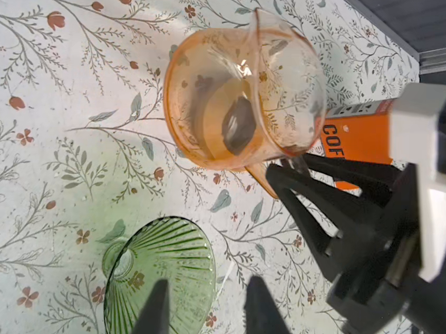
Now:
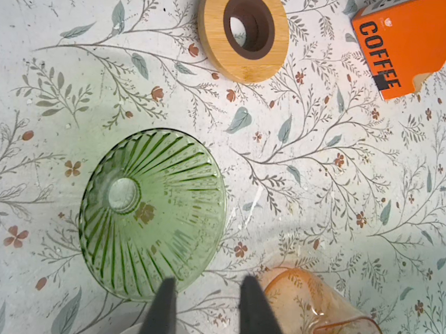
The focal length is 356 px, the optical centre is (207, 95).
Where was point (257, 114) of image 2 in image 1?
[236, 196]
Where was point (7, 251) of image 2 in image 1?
[18, 310]
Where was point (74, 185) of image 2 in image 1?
[82, 252]
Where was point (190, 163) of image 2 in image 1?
[189, 245]
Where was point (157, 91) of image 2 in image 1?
[159, 171]
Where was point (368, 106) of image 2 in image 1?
hidden
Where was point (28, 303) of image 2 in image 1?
out of view
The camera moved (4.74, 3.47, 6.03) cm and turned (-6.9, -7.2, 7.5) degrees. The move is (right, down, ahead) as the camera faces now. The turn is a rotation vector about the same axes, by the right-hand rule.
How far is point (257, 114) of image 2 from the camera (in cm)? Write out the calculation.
Same point in image 1: (236, 196)
Lens distortion: small, but non-square pixels can throw off triangulation
Depth: about 36.4 cm
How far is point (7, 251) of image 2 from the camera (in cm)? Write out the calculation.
Same point in image 1: (18, 310)
Lens distortion: small, but non-square pixels can throw off triangulation
Depth: about 24.0 cm
